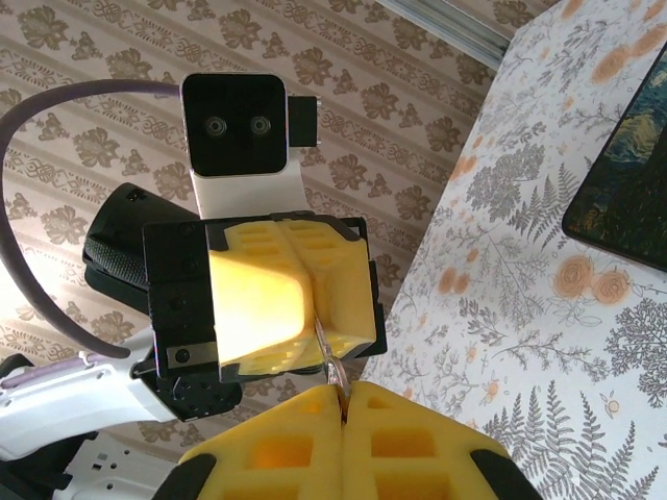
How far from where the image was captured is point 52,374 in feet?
1.035

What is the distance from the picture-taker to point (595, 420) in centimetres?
28.3

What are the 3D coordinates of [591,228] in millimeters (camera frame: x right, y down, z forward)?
(152, -13, 241)

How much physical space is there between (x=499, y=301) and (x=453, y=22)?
1.786 feet

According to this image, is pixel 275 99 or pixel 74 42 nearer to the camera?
pixel 275 99

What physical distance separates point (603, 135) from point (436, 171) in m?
0.398

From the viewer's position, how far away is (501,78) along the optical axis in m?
0.656

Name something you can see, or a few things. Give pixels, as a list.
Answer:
- key (328, 353)

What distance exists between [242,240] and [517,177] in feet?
1.488

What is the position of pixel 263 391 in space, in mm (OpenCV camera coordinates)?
(-138, 267, 765)

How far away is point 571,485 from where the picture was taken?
0.280 meters

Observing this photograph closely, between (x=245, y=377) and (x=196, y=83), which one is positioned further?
(x=196, y=83)

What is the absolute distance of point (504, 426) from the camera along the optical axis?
35.9 cm

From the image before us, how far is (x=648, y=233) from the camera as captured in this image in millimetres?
205

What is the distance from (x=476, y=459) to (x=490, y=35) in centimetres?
83.1

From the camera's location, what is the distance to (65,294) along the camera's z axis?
0.698 meters

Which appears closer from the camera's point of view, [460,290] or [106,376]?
[106,376]

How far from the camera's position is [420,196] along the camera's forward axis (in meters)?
0.777
